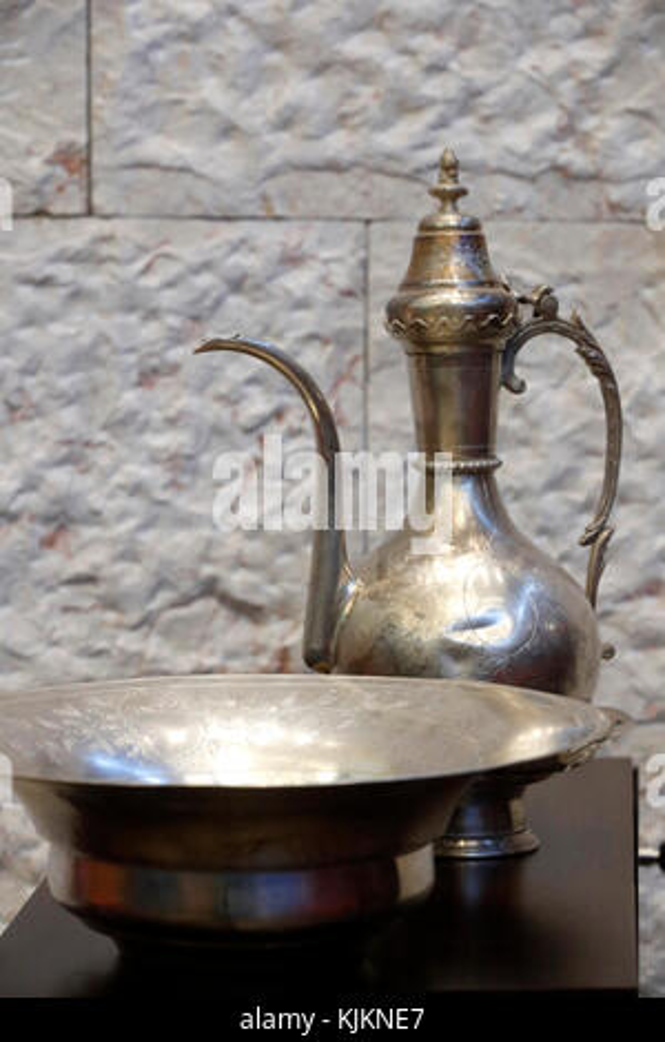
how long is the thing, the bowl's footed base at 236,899 0.14 m
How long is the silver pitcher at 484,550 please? 0.35 m
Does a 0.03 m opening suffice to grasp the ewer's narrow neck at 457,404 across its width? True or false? false
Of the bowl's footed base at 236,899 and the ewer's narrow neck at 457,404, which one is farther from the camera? the ewer's narrow neck
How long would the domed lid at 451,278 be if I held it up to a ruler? 0.10 m
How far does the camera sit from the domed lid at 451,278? 1.33 m
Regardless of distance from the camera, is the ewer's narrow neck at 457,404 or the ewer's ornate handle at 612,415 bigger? the ewer's ornate handle
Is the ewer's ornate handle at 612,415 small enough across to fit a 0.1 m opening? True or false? true
